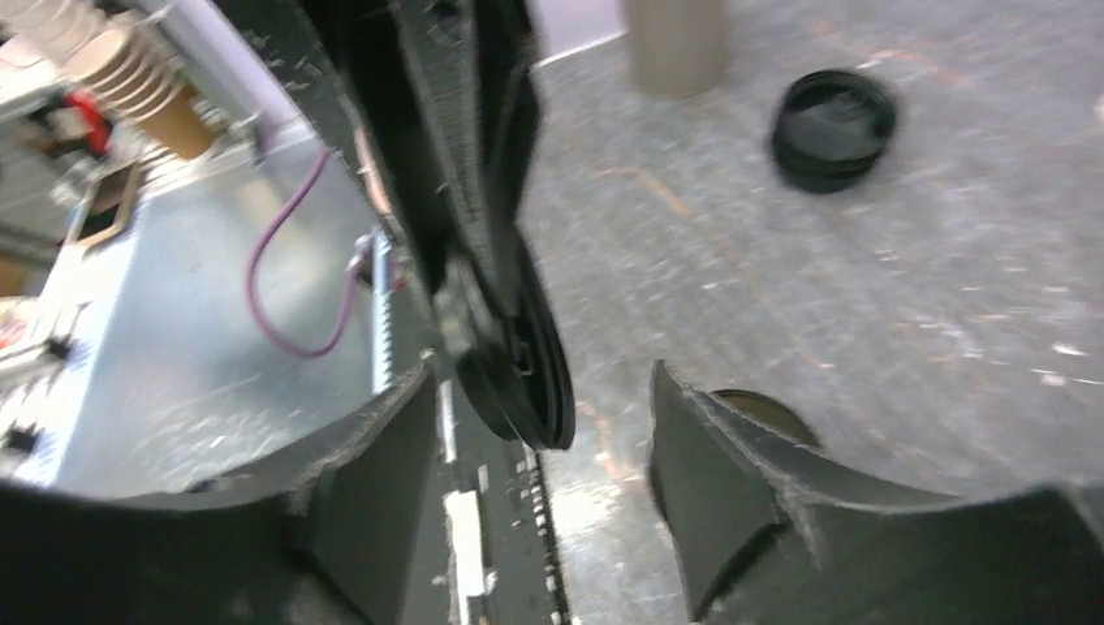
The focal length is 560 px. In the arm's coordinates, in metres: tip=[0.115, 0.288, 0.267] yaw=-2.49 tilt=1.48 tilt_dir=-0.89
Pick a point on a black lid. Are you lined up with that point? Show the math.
Black lid: at (837, 111)
Where the gripper would land, going straight down: (658, 558)
Error right in the image ≈ 0.184 m
Error up in the image ≈ 0.319 m
Image right, in the arm's axes = (cos(yaw), sin(yaw)) = (cos(-2.49), sin(-2.49)) = (-0.795, -0.606)
Image up, in the arm's axes = (-sin(yaw), cos(yaw)) = (0.606, -0.795)
Move = error right × image right + error up × image up = 0.184 × (-0.795, -0.606) + 0.319 × (0.606, -0.795) = (0.047, -0.365) m
Target = tip + move = (0.115, 0.288) + (0.047, -0.365) = (0.162, -0.077) m
Distance to move = √(0.047² + (-0.365)²) = 0.368 m
Lined up (within 0.02 m)? 0.368 ≥ 0.02, so no
